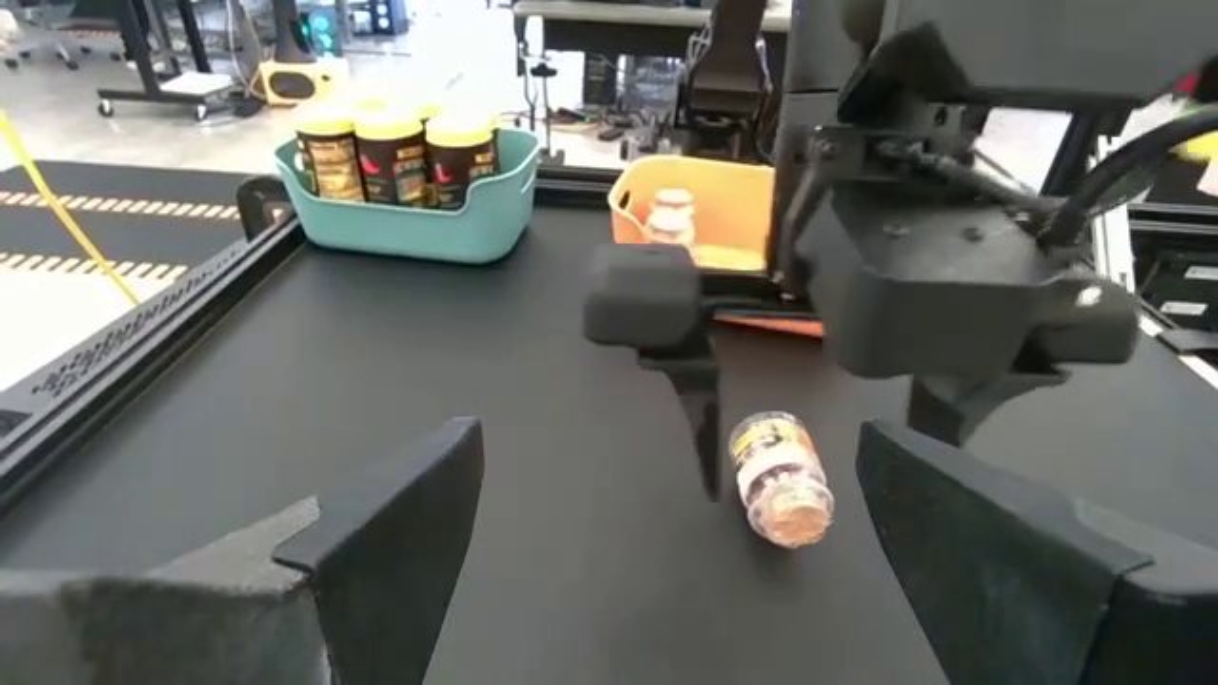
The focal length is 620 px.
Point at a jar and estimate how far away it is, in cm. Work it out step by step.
Position in the image: (781, 482)
Opposite edges: (758, 414), (802, 546)
Size in pixels = √((802 - 758)² + (546 - 414)²) = 139 px
Real size ≈ 6.5 cm
Distance from the camera = focal length · real size / size in pixels = 620 · 6.5 / 139 = 29.0 cm
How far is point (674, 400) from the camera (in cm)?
39.0
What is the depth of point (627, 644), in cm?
25.7
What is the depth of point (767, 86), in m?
0.568
